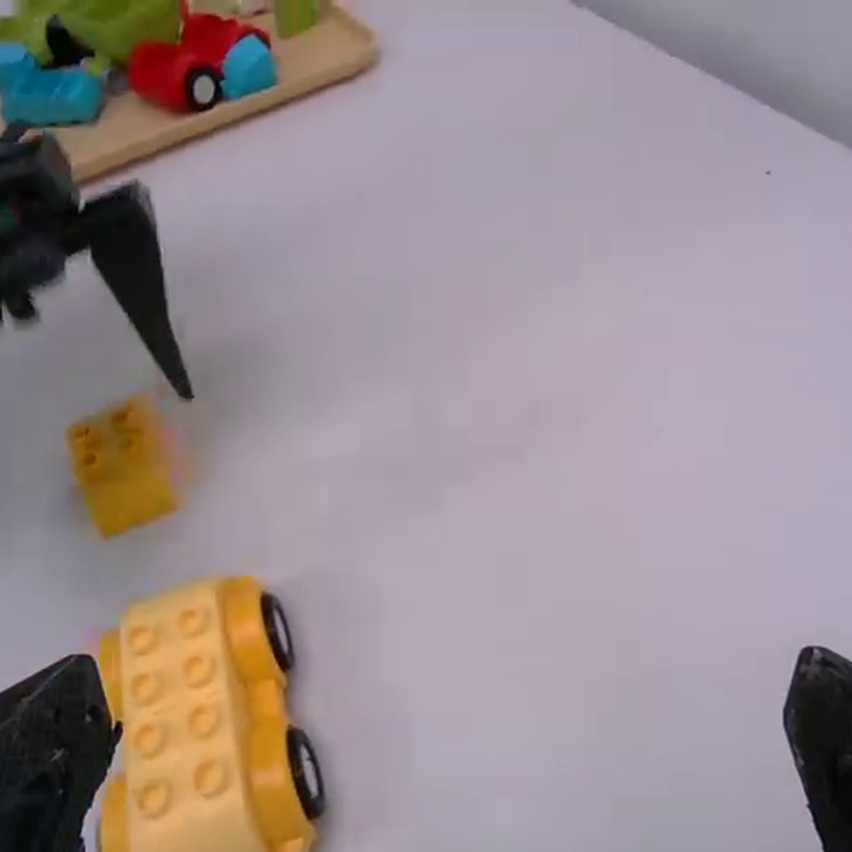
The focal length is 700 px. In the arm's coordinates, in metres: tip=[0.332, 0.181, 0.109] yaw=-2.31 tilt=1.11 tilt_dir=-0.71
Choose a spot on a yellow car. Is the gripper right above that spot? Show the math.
Yellow car: at (221, 778)
Spot straight below the gripper: (480, 844)
Error right in the image: about -0.070 m
Error up in the image: about 0.012 m
Image right, in the arm's axes = (cos(yaw), sin(yaw)) = (cos(-2.31), sin(-2.31)) = (-0.674, -0.739)
Image up, in the arm's axes = (-sin(yaw), cos(yaw)) = (0.739, -0.674)
Move = error right * image right + error up * image up = -0.070 * (-0.674, -0.739) + 0.012 * (0.739, -0.674) = (0.056, 0.044) m
New position = tip + move = (0.332, 0.181) + (0.056, 0.044) = (0.388, 0.225) m
Length of the move = sqrt(0.056^2 + 0.044^2) = 0.071 m
Lined up (within 0.02 m)? 0.071 >= 0.02, so no
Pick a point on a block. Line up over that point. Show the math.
Block: at (123, 461)
Spot straight below the gripper: (480, 844)
Error right in the image: about -0.140 m
Error up in the image: about 0.134 m
Image right, in the arm's axes = (cos(yaw), sin(yaw)) = (cos(-2.31), sin(-2.31)) = (-0.674, -0.739)
Image up, in the arm's axes = (-sin(yaw), cos(yaw)) = (0.739, -0.674)
Move = error right * image right + error up * image up = -0.140 * (-0.674, -0.739) + 0.134 * (0.739, -0.674) = (0.193, 0.013) m
New position = tip + move = (0.332, 0.181) + (0.193, 0.013) = (0.525, 0.194) m
Length of the move = sqrt(0.193^2 + 0.013^2) = 0.193 m
Lined up before moving (within 0.02 m)? 0.193 >= 0.02, so no
